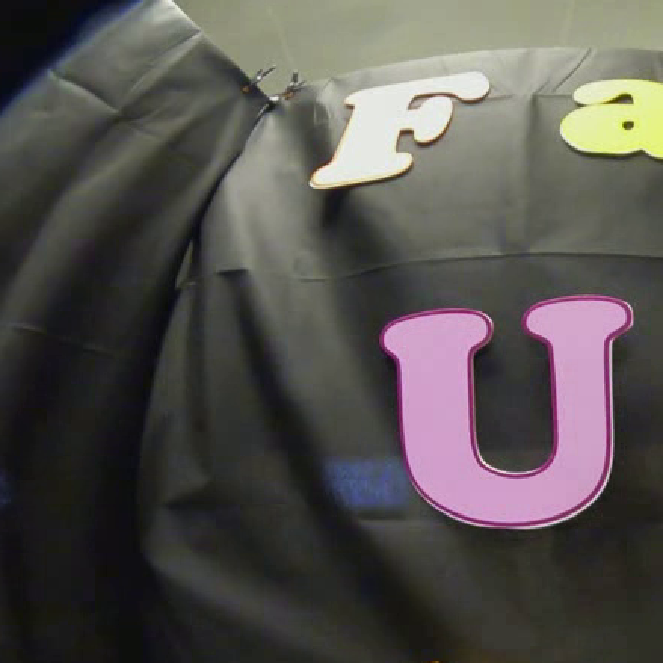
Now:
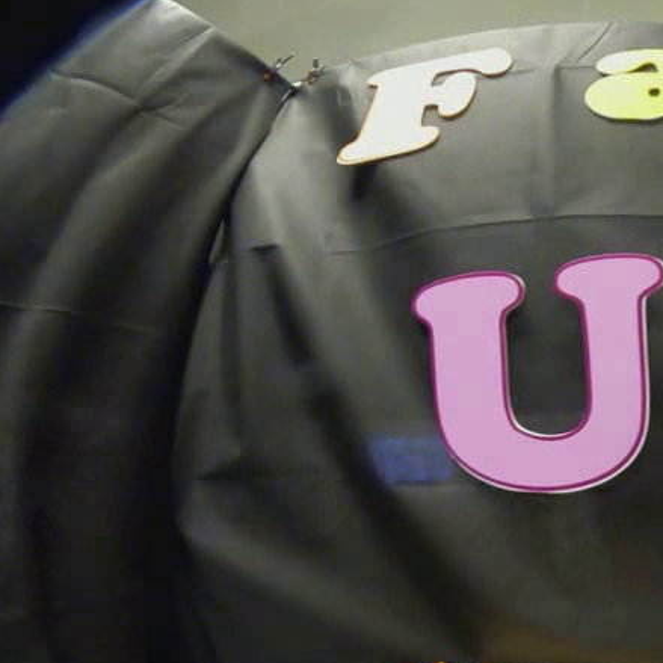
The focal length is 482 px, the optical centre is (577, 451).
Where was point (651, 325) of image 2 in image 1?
[616, 367]
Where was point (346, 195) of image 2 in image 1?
[317, 221]
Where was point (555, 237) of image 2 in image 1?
[524, 275]
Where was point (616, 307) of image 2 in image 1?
[583, 349]
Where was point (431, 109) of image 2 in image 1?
[406, 134]
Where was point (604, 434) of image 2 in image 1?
[569, 472]
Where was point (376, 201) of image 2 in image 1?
[347, 229]
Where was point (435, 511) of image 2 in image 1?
[402, 544]
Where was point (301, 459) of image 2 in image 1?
[267, 490]
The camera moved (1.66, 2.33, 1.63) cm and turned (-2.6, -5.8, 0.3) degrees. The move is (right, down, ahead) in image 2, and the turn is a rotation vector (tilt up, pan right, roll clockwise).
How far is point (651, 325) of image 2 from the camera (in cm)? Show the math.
Match in image 1: (616, 367)
Lens distortion: too large to triangulate
Depth ≈ 56.0 cm
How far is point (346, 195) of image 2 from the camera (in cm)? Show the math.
Match in image 1: (317, 221)
Lens distortion: too large to triangulate
Depth ≈ 60.5 cm
